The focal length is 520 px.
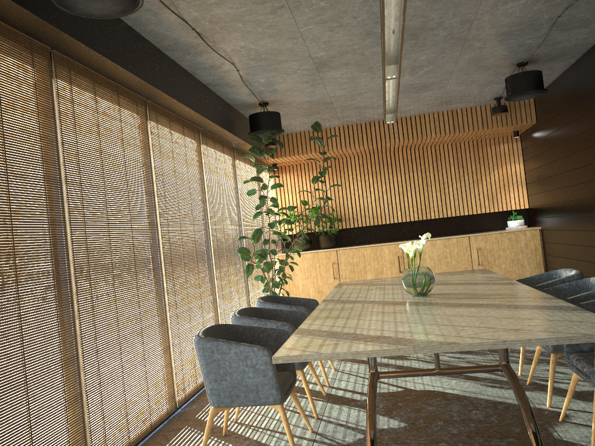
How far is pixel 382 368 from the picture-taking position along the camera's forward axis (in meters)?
5.75

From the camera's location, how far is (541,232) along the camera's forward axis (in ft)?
30.3

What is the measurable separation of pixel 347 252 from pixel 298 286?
116cm

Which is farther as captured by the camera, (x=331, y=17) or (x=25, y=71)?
(x=331, y=17)

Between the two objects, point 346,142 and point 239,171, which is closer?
point 239,171

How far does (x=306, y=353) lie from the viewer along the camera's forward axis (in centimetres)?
278

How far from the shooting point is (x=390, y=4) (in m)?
3.10

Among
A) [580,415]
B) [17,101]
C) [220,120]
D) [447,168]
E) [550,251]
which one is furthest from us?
[447,168]

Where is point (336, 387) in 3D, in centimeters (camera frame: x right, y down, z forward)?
(40, 167, 523)

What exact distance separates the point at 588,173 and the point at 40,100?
21.5 ft

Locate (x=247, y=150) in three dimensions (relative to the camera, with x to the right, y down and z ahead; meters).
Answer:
(-0.83, -1.19, 8.46)

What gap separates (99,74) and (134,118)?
2.02 feet

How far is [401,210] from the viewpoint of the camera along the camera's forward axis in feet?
33.8

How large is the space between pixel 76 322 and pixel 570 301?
3.72m

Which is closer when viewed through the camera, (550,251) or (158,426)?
(158,426)

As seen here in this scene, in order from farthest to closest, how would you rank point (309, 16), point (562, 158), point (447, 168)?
point (447, 168) → point (562, 158) → point (309, 16)

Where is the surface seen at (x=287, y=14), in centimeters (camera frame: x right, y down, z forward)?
(-9, -181, 447)

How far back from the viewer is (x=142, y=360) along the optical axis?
14.5 ft

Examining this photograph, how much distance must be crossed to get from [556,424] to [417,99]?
5462mm

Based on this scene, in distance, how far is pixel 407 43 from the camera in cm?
553

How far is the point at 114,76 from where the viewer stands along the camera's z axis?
14.2 ft

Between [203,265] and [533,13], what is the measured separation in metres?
4.41

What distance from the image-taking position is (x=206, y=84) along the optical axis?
6158mm
